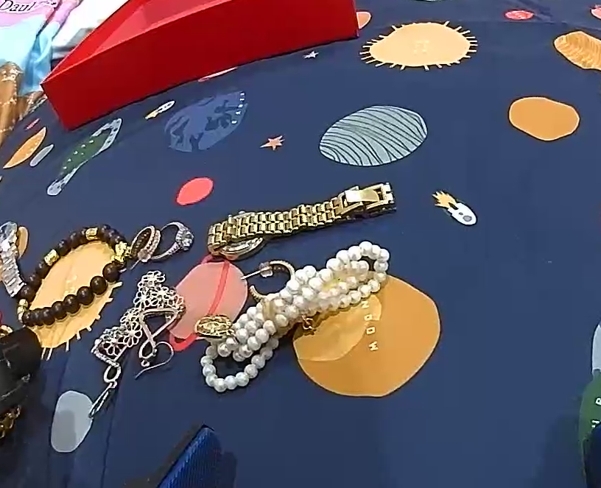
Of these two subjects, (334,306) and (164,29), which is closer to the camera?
(334,306)

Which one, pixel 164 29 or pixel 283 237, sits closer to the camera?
pixel 283 237

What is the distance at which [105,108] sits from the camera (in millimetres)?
322

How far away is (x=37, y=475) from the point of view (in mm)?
139

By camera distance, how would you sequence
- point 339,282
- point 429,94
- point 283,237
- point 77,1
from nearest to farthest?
point 339,282
point 283,237
point 429,94
point 77,1

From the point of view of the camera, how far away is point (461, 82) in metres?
0.220

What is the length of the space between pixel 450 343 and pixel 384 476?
0.145 ft

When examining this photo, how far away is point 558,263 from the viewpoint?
0.133 metres

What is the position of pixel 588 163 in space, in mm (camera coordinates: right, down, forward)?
(116, -37, 160)

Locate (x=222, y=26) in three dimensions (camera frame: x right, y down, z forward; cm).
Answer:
(-5.8, -14.5, 28.0)

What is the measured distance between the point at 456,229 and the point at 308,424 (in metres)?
0.084

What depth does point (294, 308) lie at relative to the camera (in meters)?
0.139

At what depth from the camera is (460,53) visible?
243 millimetres

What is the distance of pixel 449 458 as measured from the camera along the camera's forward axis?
0.345 ft

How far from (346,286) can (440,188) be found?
59 mm

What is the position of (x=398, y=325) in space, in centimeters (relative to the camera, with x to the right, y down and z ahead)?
(3.0, 2.5, 13.7)

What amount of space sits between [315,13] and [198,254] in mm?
183

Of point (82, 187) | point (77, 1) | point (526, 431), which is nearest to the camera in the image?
point (526, 431)

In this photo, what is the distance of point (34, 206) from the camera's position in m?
0.269

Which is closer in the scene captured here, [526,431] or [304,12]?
[526,431]

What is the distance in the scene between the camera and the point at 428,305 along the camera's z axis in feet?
0.454

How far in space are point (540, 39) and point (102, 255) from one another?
0.279m
